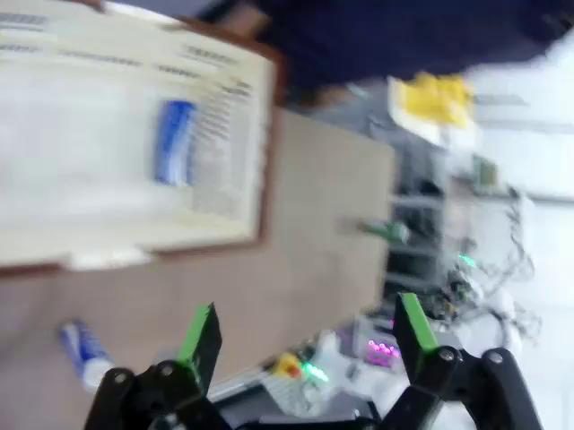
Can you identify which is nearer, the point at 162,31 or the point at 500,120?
the point at 162,31

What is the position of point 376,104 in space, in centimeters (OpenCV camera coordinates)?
(80.5, -107.5, 279.2)

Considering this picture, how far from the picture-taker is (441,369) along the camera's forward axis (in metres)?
0.092

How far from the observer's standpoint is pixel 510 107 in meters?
3.506

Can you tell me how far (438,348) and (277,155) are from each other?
0.617m

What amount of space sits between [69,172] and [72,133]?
0.180ft

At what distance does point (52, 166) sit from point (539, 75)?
197.94 inches

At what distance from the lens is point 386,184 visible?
3.554 ft

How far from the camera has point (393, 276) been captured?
2724 millimetres

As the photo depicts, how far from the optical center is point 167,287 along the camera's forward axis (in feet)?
1.723

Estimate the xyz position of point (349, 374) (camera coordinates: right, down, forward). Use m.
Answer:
(0.203, 0.519, 0.996)

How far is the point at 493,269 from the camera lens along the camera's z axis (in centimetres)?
373.4

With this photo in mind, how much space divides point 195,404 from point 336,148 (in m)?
0.811

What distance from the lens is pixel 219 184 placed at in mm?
446

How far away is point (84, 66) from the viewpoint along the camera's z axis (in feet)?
1.173

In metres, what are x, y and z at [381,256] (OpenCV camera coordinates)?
(0.331, 0.129, 1.126)

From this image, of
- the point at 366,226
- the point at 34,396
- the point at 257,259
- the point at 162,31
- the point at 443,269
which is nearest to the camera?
the point at 162,31

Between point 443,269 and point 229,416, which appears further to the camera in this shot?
point 443,269

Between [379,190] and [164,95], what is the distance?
2.546 feet

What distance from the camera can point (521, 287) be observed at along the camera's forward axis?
11.586 ft

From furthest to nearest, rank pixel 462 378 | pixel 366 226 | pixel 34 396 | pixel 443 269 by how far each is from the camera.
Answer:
1. pixel 443 269
2. pixel 366 226
3. pixel 34 396
4. pixel 462 378

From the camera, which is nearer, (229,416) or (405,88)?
(229,416)

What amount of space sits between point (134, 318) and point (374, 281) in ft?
2.779
